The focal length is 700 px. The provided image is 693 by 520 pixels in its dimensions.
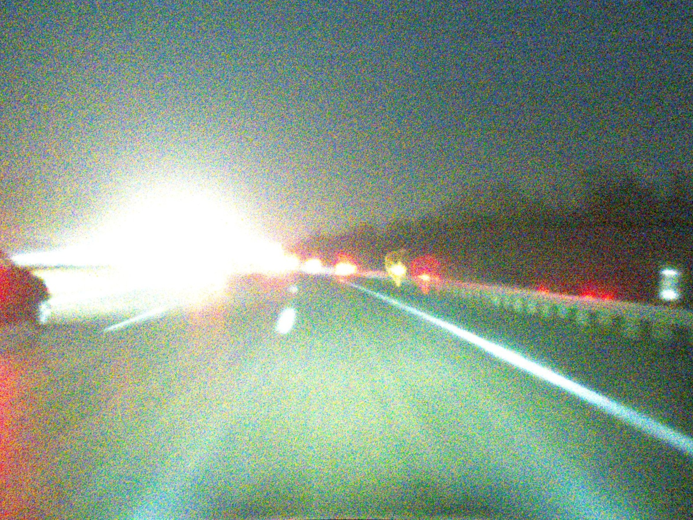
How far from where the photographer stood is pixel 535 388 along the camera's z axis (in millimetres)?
8247

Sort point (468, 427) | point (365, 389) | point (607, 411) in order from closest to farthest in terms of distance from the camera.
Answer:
1. point (468, 427)
2. point (607, 411)
3. point (365, 389)

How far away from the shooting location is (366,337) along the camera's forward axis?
44.4ft

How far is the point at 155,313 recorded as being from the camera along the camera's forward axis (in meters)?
19.1

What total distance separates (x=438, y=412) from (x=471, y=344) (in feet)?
19.1

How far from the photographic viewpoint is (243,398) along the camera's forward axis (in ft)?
25.4

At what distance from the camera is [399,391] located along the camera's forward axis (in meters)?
8.23

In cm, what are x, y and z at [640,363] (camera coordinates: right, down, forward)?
(434, 145, 1031)

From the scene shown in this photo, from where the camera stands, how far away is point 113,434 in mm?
6151

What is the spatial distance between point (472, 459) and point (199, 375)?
4.62 metres

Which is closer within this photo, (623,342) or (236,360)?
(236,360)

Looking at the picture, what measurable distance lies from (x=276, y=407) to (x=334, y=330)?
7544mm

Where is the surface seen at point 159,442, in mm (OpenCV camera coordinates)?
(-1573, 1459, 5898)

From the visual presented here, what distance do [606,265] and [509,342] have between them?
55.6 metres

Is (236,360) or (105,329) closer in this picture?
(236,360)

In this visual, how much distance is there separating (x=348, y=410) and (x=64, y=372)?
4374 mm

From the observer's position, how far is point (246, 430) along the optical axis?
20.9ft

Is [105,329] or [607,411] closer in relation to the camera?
[607,411]

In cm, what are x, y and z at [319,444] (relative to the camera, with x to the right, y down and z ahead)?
(-23, 151, 601)

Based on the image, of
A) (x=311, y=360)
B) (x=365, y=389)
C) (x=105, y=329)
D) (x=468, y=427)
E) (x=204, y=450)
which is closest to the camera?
(x=204, y=450)

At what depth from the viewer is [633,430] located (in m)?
6.45

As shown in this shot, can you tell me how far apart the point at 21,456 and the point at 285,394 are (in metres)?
3.03

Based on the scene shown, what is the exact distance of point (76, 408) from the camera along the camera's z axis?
23.4ft
